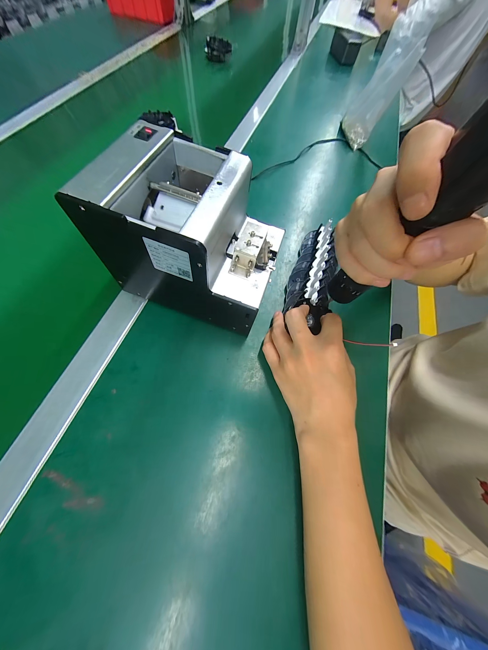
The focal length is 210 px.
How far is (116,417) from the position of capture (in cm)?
22.8

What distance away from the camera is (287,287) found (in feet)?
1.027

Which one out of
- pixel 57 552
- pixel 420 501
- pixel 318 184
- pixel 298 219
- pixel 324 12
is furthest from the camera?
pixel 324 12

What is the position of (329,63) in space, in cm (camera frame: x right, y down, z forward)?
(29.2, -89.6, 71.4)

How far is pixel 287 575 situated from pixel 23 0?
2648 millimetres

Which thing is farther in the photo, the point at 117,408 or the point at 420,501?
the point at 420,501

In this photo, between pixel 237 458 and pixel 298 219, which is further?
pixel 298 219

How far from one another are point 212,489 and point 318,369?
16.2 centimetres

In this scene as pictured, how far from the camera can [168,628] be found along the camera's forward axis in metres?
0.173

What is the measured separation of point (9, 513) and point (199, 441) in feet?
0.562

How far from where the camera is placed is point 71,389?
0.760ft

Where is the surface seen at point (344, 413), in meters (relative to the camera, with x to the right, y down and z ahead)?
(0.094, 0.083, 0.196)

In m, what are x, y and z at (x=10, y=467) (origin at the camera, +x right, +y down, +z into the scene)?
(-0.227, 0.138, 0.203)

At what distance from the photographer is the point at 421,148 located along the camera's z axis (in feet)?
0.353

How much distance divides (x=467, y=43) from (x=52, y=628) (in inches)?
71.08

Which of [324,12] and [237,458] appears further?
[324,12]

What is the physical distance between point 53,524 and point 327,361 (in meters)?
0.290

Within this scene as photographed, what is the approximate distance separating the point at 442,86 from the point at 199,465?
172.8 cm

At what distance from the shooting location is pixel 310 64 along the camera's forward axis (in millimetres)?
694

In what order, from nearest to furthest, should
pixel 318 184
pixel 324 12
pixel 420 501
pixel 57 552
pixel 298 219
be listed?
pixel 57 552
pixel 420 501
pixel 298 219
pixel 318 184
pixel 324 12

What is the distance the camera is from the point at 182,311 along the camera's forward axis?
27.5 cm

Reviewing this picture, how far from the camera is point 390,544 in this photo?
1.732 ft

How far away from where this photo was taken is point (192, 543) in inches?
7.73
